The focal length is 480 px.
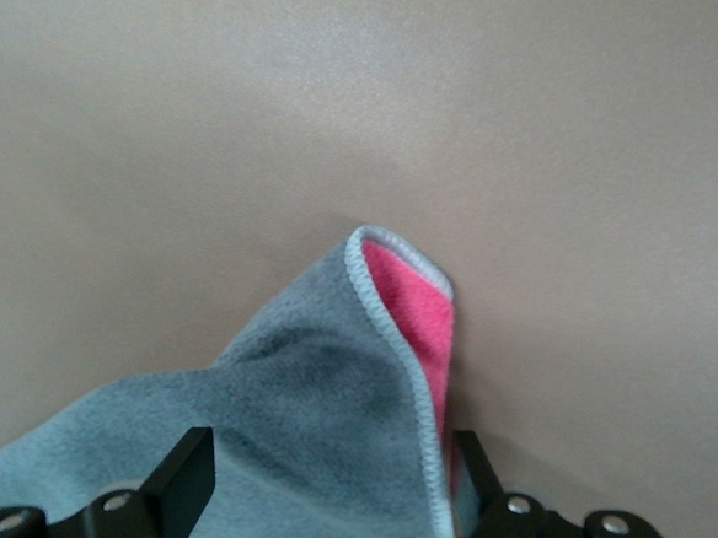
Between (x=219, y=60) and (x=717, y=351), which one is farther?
(x=219, y=60)

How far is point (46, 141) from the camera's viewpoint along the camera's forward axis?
20.3 cm

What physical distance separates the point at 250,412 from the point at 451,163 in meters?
0.106

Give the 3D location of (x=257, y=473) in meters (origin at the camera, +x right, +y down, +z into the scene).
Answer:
(-0.034, 0.069, 0.160)

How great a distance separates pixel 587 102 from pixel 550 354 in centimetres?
8.0

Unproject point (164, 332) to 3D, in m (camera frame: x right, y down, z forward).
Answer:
(-0.080, 0.026, 0.197)

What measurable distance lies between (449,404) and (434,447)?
0.084 ft

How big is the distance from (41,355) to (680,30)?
27.4 cm

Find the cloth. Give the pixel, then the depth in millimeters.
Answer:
(317,419), 156 millimeters

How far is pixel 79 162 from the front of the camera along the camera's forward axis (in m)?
0.200

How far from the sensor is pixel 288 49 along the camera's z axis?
0.554 ft

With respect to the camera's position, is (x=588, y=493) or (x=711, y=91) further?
(x=588, y=493)

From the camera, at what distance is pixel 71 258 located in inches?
8.13

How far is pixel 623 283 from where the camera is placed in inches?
5.74

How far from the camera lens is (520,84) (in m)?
0.148

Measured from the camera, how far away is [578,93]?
0.472 feet

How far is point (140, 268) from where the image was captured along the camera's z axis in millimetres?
197

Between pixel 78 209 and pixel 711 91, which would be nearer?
pixel 711 91
